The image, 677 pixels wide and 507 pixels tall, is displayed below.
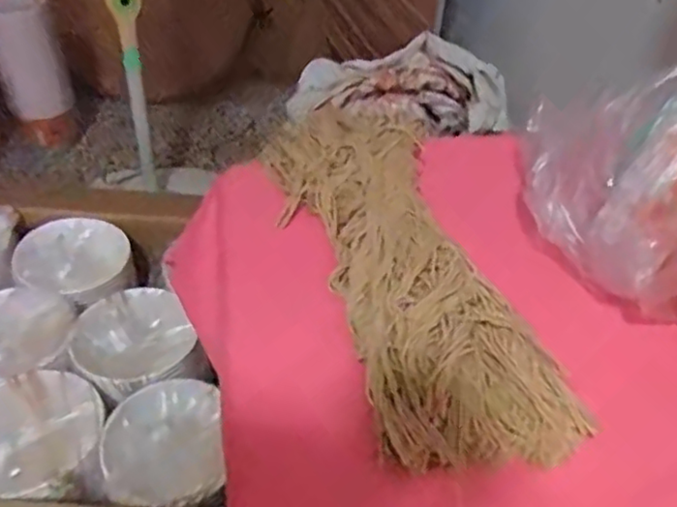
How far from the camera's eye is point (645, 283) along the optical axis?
45.5cm

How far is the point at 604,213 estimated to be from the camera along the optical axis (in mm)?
473

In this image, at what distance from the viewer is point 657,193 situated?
0.457 metres

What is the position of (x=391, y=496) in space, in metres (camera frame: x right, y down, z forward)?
(0.031, 0.142, 0.390)

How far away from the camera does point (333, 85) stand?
119.6cm

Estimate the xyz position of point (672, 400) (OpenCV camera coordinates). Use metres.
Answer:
(0.228, 0.100, 0.467)

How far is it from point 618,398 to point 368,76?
0.834 meters

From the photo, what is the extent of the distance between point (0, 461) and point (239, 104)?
141.0 centimetres

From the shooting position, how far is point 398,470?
0.394 metres

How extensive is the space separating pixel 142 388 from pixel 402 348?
483 mm

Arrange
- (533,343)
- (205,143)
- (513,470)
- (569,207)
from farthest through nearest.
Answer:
1. (205,143)
2. (569,207)
3. (533,343)
4. (513,470)

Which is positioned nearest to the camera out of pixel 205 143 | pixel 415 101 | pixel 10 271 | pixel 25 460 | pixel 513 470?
pixel 513 470

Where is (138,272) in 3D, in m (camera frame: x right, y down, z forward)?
(-0.289, 0.027, 0.946)

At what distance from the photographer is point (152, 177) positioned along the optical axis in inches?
74.90

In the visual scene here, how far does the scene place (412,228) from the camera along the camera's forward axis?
49.0 cm

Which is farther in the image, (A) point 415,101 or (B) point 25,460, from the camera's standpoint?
(A) point 415,101

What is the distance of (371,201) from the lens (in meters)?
0.518

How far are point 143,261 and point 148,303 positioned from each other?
7.5 centimetres

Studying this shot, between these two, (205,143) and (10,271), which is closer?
(10,271)

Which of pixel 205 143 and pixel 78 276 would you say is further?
pixel 205 143

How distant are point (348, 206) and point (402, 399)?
18.4cm

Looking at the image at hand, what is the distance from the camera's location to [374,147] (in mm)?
567

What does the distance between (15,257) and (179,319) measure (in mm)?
260
